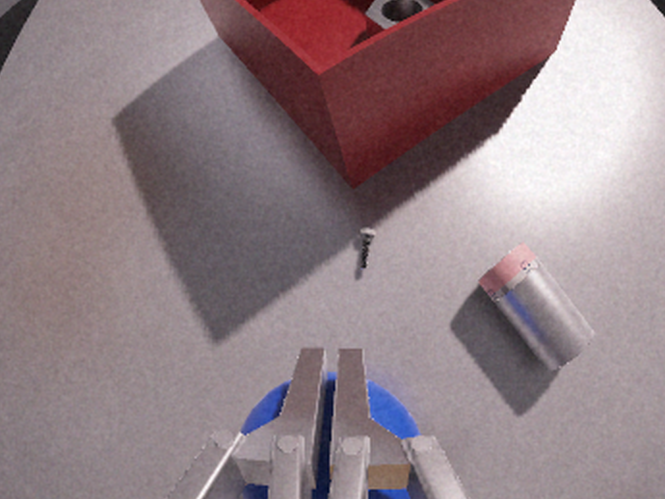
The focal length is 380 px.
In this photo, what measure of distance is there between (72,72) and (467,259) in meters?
0.38

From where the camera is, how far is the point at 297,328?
0.553ft

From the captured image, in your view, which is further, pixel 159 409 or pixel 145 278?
pixel 145 278

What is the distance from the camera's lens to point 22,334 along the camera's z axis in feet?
0.66

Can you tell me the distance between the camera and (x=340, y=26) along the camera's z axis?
0.708 feet

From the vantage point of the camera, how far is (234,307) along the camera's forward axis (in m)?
0.18

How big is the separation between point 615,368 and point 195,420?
0.20 metres

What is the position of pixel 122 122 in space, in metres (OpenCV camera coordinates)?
(-0.153, -0.090, 0.232)

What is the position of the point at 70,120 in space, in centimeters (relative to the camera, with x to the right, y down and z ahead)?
(-22.1, -10.5, 25.0)

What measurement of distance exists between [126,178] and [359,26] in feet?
0.59

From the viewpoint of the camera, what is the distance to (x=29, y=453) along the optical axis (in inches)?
6.88

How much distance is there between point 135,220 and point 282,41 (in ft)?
0.47

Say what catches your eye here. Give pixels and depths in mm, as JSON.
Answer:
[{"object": "nut", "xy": [394, 10], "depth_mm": 198}, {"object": "battery", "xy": [536, 307], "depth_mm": 128}, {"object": "bolt", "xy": [365, 245], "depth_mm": 169}]

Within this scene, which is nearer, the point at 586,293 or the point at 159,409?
the point at 586,293

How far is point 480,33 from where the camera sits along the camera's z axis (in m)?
0.13

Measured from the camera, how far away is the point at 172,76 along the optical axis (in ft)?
0.77

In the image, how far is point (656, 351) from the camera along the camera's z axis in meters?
0.13
